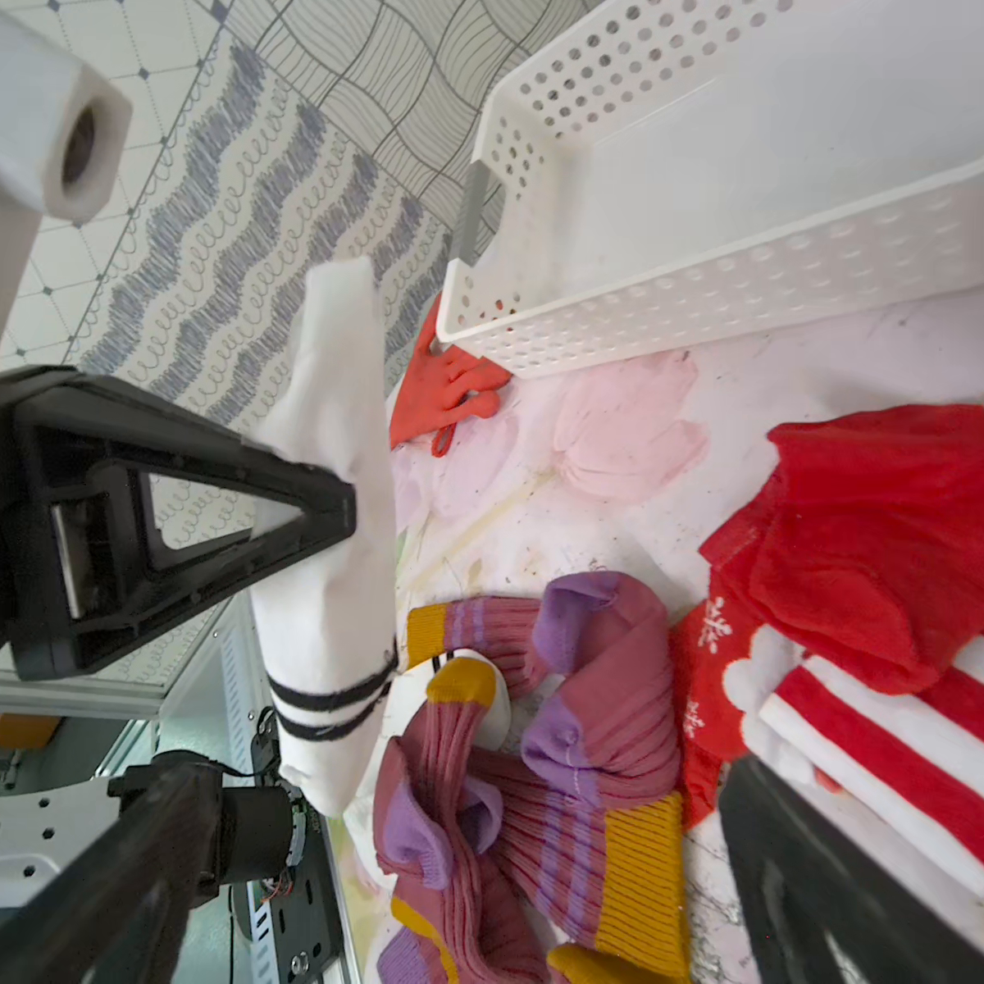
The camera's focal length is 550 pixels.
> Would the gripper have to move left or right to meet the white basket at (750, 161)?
right
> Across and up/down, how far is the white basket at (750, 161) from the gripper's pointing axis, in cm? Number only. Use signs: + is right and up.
[17.8, 10.0]
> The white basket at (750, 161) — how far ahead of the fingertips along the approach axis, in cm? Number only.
32.2
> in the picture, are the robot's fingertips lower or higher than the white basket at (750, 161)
lower
